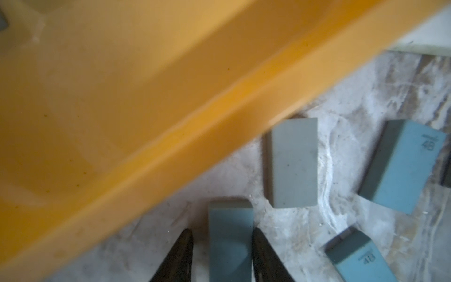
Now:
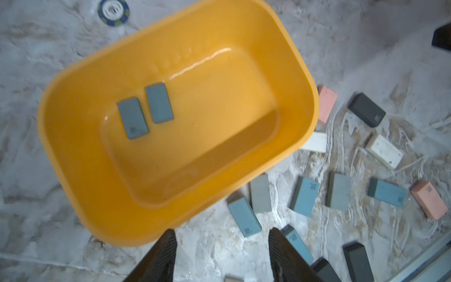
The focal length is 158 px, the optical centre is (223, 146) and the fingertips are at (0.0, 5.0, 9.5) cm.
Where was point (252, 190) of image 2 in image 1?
[276, 155]
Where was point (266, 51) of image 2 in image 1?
out of view
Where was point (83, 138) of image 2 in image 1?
out of view
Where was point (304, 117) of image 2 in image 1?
out of view
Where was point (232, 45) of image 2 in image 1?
out of view
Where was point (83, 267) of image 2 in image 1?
out of view
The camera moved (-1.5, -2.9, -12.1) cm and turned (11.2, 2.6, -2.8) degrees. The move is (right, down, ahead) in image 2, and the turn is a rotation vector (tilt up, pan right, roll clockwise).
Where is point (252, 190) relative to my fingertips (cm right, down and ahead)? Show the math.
Same point in image 1: (276, 155)
Lens distortion: small
Without the rotation = (276, 155) rotated by (-11.2, -2.6, 2.8) degrees = (268, 189)
Parallax in x = 268 - 252 = 16 px
Pixels from centre = 268 - 223 = 45 px
Depth = (focal length * move right - pixels from centre * move ahead) / parallax = (158 * (-1.5) - 45 * (-12.1)) / 16 = (-237 - (-544.5)) / 16 = 307.5 / 16 = 19.2 cm
Right of the camera: about 3.6 cm
Down from the camera: about 4.9 cm
From the fingertips = (right, down, depth) - fingertips = (3.6, 4.9, 19.2) - (0.0, 5.0, 9.5) = (3.6, -0.1, 9.7) cm
Between the fingers? no
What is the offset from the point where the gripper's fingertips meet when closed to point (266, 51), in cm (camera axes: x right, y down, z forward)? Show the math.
Same point in image 1: out of view, so can't triangulate
Depth by eye: about 18.6 cm
Right of the camera: about 5.1 cm
Down from the camera: about -10.5 cm
From the fingertips = (right, down, depth) - fingertips = (5.1, -10.5, 18.6) - (0.0, 5.0, 9.5) = (5.1, -15.5, 9.1) cm
Between the fingers? no
